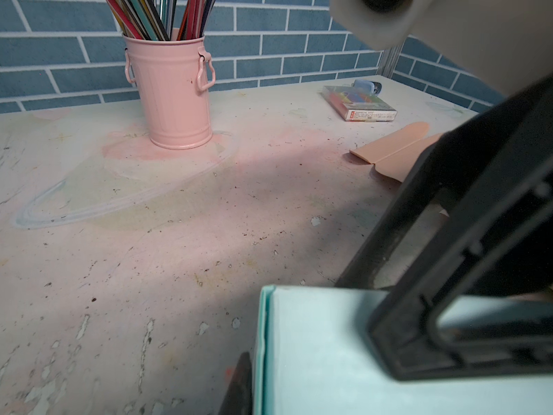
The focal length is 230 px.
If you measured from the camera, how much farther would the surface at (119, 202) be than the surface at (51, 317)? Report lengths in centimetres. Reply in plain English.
My estimate is 9.1 centimeters.
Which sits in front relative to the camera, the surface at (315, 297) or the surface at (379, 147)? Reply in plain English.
The surface at (315, 297) is closer to the camera.
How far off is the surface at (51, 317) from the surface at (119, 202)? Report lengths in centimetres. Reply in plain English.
Best guess: 12.1 centimeters.
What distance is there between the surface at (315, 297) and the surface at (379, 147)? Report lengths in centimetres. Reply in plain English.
The distance is about 37.5 centimeters.
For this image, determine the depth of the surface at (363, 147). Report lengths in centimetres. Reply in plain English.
The surface at (363, 147) sits about 38.7 centimeters away.
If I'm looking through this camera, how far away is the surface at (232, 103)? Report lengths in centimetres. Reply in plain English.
The camera is 48.1 centimeters from the surface at (232, 103).
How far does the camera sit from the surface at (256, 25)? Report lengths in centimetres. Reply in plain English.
53.3 centimeters, roughly.
